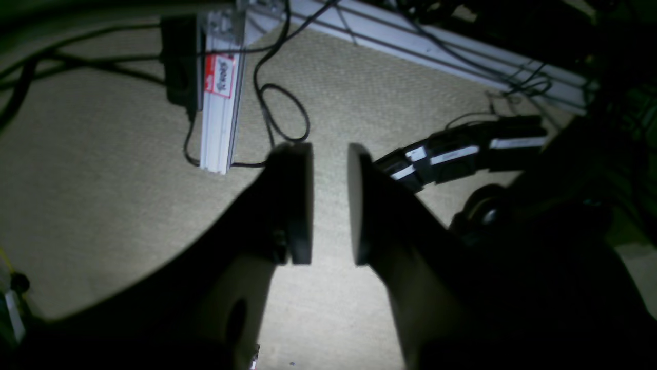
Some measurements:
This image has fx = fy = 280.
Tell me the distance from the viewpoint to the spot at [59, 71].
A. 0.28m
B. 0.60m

B

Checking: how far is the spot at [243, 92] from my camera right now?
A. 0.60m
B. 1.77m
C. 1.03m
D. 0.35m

A

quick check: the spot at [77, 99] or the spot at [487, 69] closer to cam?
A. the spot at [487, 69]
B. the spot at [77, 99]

A

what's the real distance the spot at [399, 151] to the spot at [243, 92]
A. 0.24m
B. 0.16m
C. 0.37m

C

